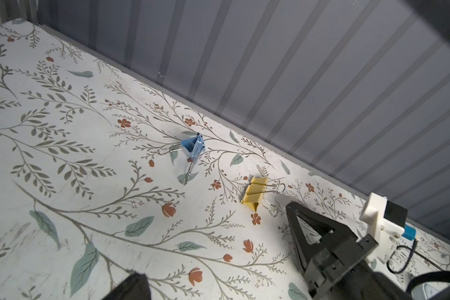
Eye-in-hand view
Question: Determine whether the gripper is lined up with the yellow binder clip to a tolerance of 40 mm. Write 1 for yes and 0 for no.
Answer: 0

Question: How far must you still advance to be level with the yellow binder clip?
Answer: 191 mm along the approach axis.

